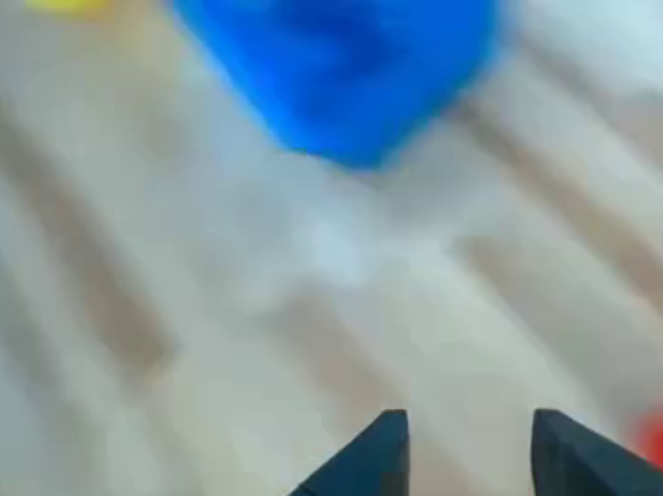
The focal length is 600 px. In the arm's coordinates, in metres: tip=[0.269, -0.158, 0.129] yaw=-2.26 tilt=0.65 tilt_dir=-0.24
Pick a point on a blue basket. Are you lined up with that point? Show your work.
Blue basket: pixel (349, 67)
Where the gripper would land if it went straight down: (557, 450)
Gap right in the picture ~ -0.093 m
Gap up in the picture ~ 0.190 m
Picture right, in the arm's axes = (cos(yaw), sin(yaw)) = (cos(-2.26), sin(-2.26)) = (-0.636, -0.772)
Picture up, in the arm's axes = (-sin(yaw), cos(yaw)) = (0.772, -0.636)
Move = gap right * picture right + gap up * picture up = -0.093 * (-0.636, -0.772) + 0.190 * (0.772, -0.636) = (0.206, -0.049) m
Goal = tip + move = (0.269, -0.158) + (0.206, -0.049) = (0.475, -0.207) m
Distance to move = sqrt(0.206**2 + (-0.049)**2) = 0.212 m
Lined up (within 0.02 m)? 0.212 >= 0.02, so no
